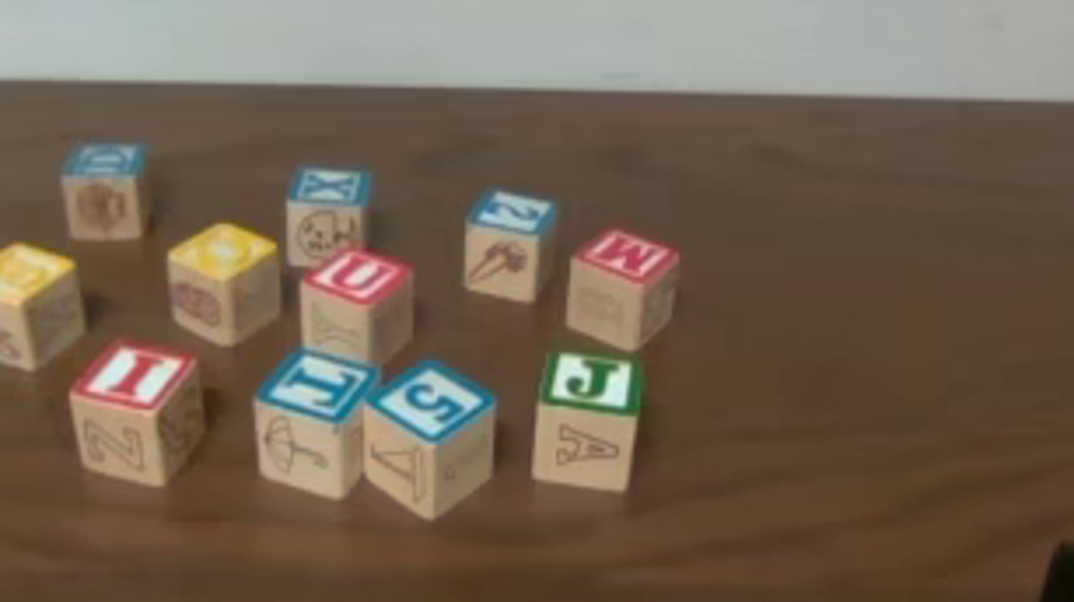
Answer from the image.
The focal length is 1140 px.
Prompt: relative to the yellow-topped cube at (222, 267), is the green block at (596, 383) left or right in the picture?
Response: right

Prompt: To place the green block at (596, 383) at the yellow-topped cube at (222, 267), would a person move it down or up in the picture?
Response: up

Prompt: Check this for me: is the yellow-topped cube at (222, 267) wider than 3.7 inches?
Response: no

